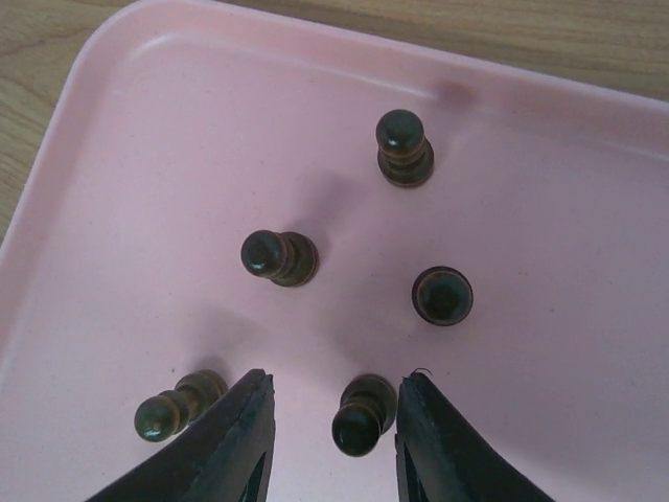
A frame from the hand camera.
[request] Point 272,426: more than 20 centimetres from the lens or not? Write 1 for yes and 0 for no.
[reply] 0
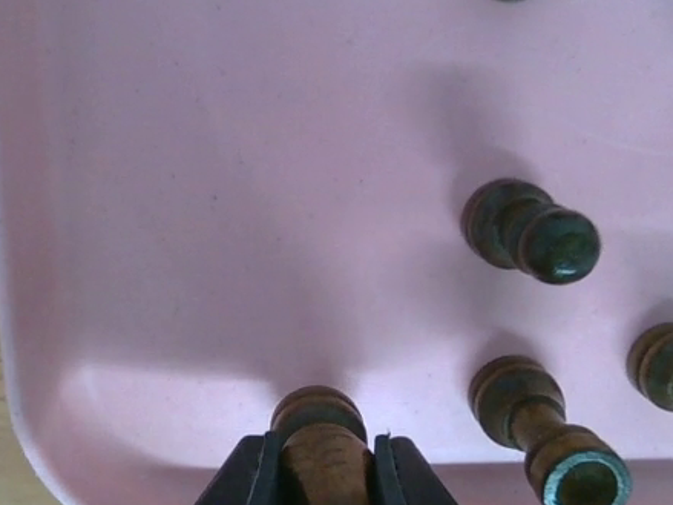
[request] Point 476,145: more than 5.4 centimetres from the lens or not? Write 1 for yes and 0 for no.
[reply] 1
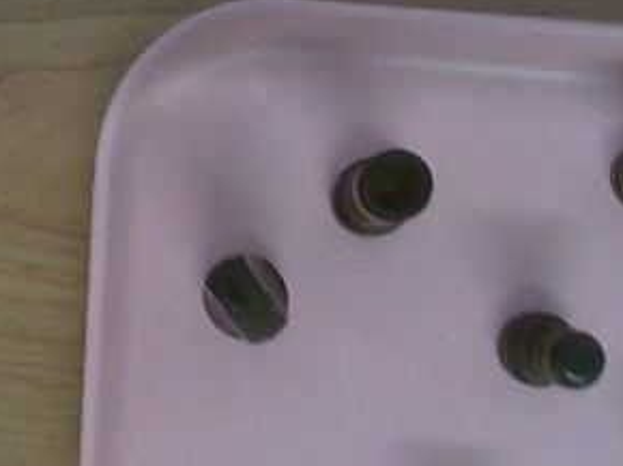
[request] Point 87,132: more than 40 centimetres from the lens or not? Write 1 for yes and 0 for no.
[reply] 0
